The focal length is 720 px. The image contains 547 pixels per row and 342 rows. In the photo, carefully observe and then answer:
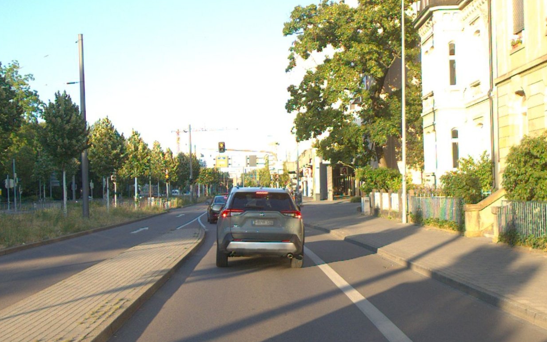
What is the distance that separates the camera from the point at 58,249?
836 inches

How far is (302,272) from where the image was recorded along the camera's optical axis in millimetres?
14414

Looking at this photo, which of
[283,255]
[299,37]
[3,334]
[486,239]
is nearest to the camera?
[3,334]

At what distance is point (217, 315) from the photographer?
9067mm

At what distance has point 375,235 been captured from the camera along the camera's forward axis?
24550mm

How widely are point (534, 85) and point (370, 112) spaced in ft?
64.4

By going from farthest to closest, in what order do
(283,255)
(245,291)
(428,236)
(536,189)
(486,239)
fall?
(428,236)
(486,239)
(536,189)
(283,255)
(245,291)

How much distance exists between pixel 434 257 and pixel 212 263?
5.07 m

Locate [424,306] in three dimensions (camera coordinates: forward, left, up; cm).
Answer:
(1005, -212, -181)

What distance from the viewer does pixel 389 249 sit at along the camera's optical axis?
753 inches

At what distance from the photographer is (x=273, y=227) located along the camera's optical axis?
14.1m

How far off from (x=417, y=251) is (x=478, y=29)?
17.2 m

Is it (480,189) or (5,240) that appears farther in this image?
(480,189)

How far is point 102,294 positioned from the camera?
34.2 feet

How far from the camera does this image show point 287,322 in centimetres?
869

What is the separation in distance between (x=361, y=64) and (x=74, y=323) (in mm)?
35739

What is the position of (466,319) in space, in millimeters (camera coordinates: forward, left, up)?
(9023, -2438, -1786)

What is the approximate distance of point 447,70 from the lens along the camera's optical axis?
34.2 meters

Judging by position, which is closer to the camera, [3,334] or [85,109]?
[3,334]

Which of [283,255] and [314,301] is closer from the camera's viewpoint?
[314,301]

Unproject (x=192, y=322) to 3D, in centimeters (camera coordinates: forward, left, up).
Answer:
(873, 100, -176)

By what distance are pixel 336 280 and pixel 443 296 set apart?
8.38ft

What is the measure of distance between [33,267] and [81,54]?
82.9 ft
